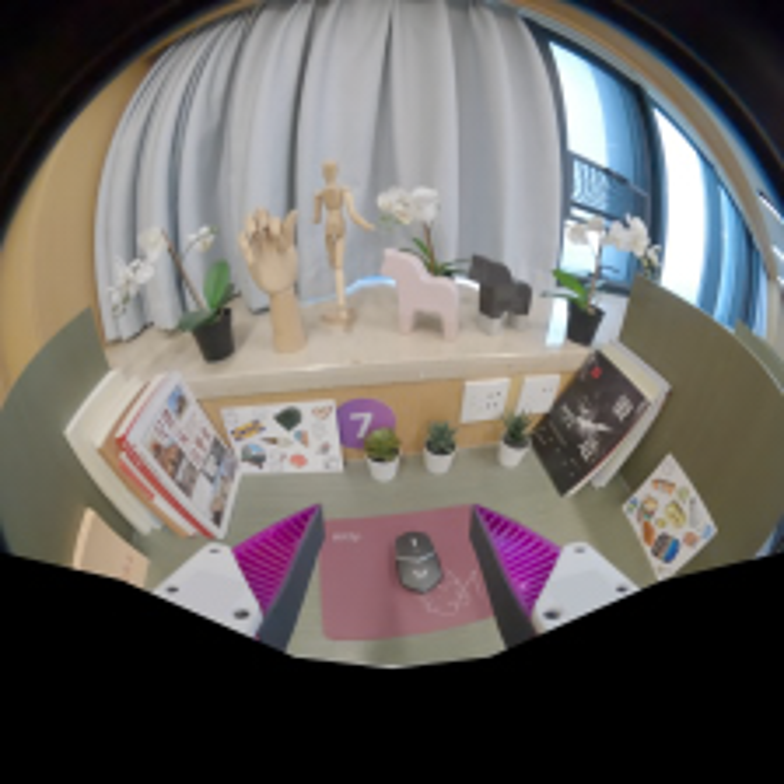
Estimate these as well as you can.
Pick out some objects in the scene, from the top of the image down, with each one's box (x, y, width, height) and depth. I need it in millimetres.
- wooden mannequin figure: [315, 161, 59, 168]; 474 mm
- potted white orchid: [378, 186, 80, 90]; 497 mm
- wooden mannequin figure: [238, 210, 66, 144]; 413 mm
- potted white orchid: [546, 217, 116, 129]; 354 mm
- potted white orchid: [108, 228, 126, 132]; 452 mm
- pink horse figurine: [382, 248, 76, 92]; 512 mm
- black horse figurine: [469, 256, 63, 62]; 520 mm
- black book: [532, 350, 119, 147]; 472 mm
- red and white book: [116, 371, 122, 168]; 370 mm
- purple round sign: [336, 399, 60, 49]; 536 mm
- white sticker sheet: [220, 399, 123, 77]; 526 mm
- small potted succulent: [497, 413, 31, 56]; 539 mm
- small potted succulent: [424, 420, 31, 52]; 549 mm
- small potted succulent: [364, 427, 35, 56]; 521 mm
- red and white book: [119, 452, 77, 84]; 368 mm
- pink mouse pad: [318, 504, 176, 136]; 365 mm
- black computer mouse: [396, 532, 45, 60]; 376 mm

